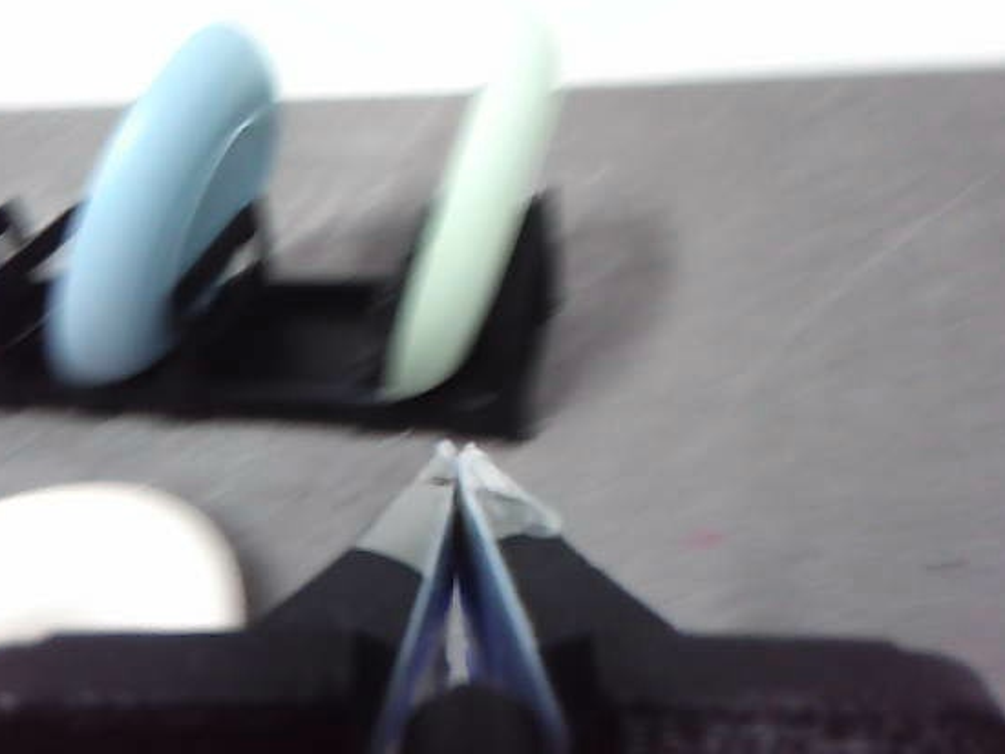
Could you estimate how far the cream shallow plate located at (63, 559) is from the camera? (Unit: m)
About 0.360 m.
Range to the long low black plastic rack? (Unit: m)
About 0.483 m.
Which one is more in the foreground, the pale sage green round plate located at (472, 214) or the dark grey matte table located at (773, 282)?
The pale sage green round plate.
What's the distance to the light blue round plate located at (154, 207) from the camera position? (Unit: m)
About 0.354 m.
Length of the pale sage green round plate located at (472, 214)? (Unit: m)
About 0.171 m.
